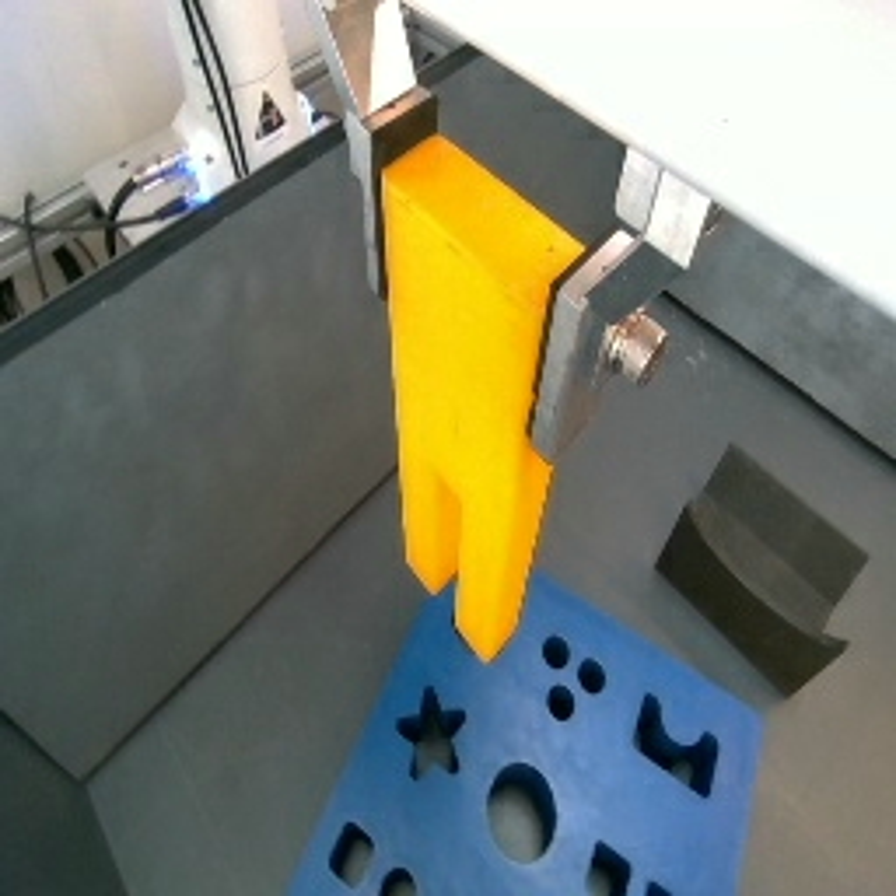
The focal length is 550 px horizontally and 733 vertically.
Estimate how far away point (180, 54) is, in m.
0.537
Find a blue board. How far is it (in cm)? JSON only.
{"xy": [631, 771], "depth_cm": 34.7}
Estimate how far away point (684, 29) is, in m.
0.068
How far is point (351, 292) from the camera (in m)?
0.478
